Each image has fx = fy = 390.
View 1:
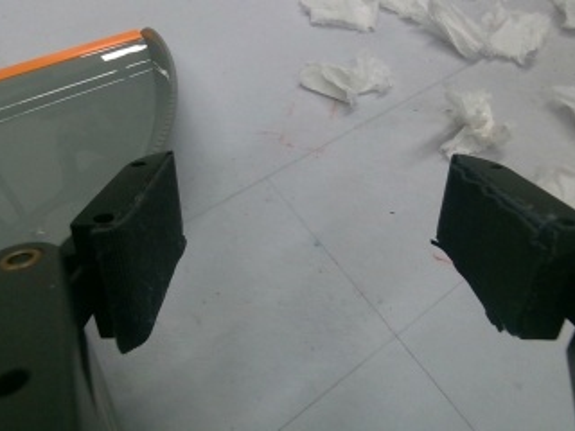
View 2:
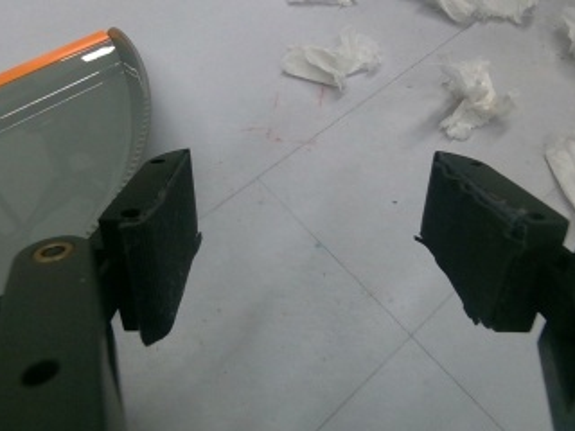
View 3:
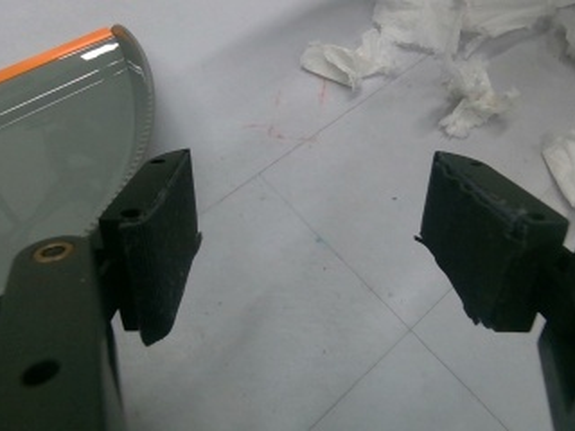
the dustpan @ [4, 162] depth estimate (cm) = 18.5
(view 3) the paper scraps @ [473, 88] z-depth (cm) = 20.1
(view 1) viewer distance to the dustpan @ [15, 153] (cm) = 19.3
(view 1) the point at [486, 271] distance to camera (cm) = 9.3
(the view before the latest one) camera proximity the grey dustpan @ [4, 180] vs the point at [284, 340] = point at [284, 340]
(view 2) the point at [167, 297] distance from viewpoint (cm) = 8.6
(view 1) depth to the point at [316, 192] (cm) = 18.9
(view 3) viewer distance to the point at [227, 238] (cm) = 16.7
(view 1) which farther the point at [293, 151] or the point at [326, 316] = point at [293, 151]
